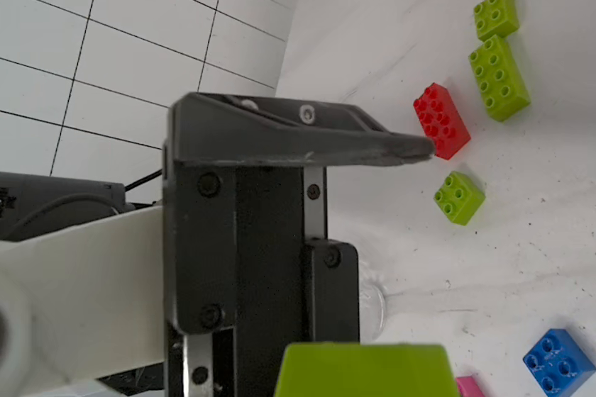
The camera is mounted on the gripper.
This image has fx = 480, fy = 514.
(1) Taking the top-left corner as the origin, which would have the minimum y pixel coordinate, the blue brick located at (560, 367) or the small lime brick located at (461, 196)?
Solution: the small lime brick
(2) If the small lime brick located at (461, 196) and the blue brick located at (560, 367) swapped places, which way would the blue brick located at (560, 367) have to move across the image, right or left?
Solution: left
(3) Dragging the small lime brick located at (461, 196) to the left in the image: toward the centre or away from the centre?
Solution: toward the centre
